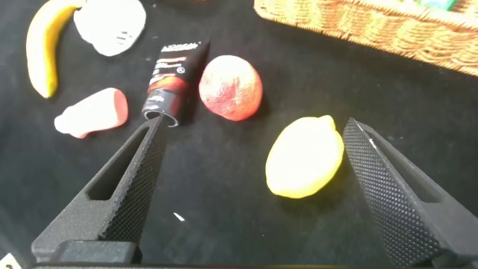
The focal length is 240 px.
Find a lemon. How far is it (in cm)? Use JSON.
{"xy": [306, 156], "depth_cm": 21.4}
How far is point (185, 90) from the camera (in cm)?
30.2
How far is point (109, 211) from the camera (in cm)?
7.3
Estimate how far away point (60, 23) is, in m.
0.43
